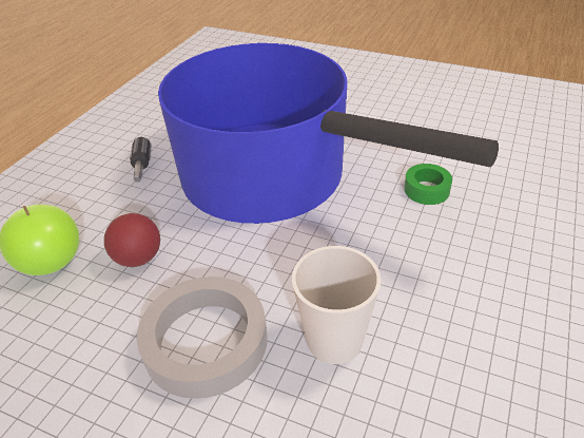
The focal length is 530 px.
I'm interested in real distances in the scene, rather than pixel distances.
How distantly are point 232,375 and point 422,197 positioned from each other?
0.939ft

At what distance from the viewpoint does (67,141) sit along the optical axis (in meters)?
0.702

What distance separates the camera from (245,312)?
0.461m

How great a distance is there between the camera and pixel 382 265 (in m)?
0.516

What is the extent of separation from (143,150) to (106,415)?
0.328m

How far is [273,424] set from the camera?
40.2 cm

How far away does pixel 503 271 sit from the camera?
1.651 ft

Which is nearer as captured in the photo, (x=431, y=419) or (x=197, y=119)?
(x=431, y=419)

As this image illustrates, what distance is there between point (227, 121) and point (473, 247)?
349 mm

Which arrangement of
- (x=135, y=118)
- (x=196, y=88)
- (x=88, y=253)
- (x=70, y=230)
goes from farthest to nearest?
(x=135, y=118)
(x=196, y=88)
(x=88, y=253)
(x=70, y=230)

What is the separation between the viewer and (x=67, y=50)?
2636 millimetres

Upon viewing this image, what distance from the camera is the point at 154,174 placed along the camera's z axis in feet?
2.103

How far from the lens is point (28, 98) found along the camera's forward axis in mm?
2280

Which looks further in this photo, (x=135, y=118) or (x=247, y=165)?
(x=135, y=118)

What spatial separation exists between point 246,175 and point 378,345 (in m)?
0.205

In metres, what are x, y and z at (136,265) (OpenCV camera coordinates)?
(-0.148, 0.044, 0.511)

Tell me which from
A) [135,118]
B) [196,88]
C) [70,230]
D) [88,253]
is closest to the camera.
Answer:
[70,230]

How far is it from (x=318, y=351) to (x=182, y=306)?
0.130 meters

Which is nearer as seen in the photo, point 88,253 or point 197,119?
point 88,253

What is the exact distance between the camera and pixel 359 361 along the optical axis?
43.8 centimetres

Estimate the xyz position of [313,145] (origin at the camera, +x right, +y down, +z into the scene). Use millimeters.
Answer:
(21, -73, 524)

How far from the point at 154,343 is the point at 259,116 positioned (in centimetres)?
36.2

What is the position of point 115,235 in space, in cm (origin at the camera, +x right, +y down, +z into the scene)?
(-16.3, 1.5, 49.5)
